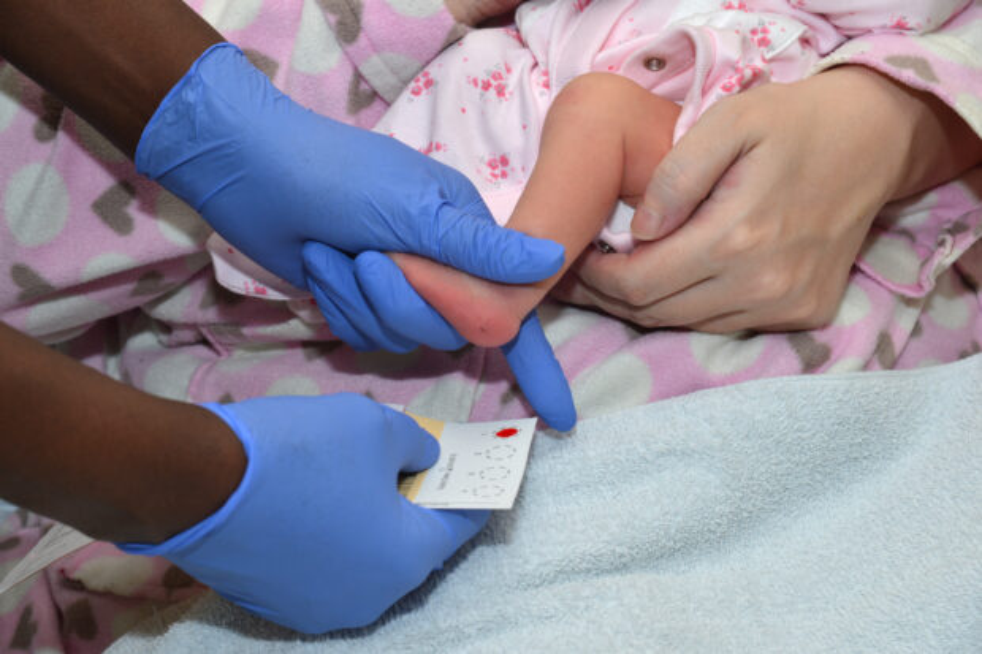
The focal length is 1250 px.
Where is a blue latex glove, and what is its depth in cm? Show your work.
Position in the image: (339, 211)
Opposite edges: (165, 100), (570, 395)
Apparent span = sqrt((570 - 165)^2 + (395 - 100)^2) = 501 px
Actual span ≈ 20.3 cm
Distance = focal length * actual span / apparent span = 1250 * 20.3 / 501 = 50.6 cm
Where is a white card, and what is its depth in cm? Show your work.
Position in the image: (474, 464)
Opposite edges: (404, 494), (534, 434)
Apparent span = sqrt((534 - 404)^2 + (494 - 434)^2) = 143 px
Actual span ≈ 5.5 cm
Distance = focal length * actual span / apparent span = 1250 * 5.5 / 143 = 48.1 cm
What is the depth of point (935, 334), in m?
0.557
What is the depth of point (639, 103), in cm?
52.0
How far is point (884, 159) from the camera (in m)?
0.504
